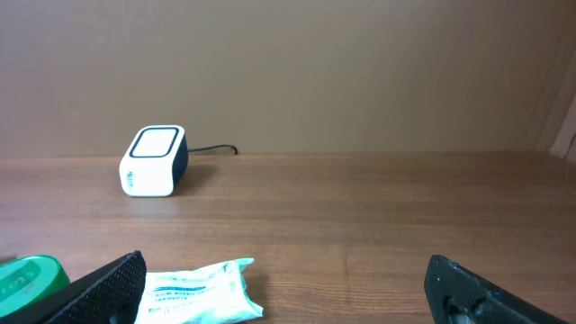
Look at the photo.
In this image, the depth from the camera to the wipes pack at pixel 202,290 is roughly 28 cm.
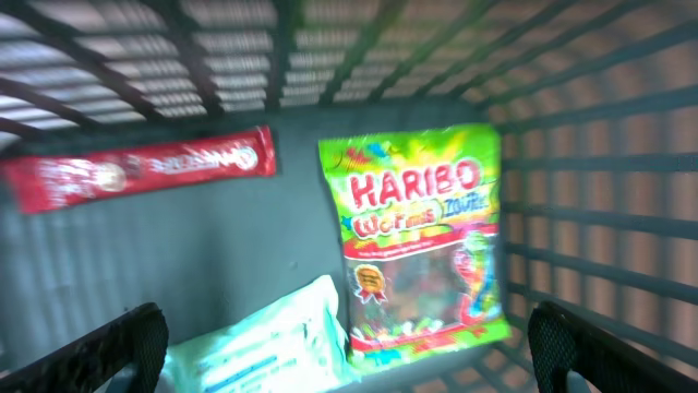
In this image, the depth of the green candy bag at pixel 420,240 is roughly 26 cm.
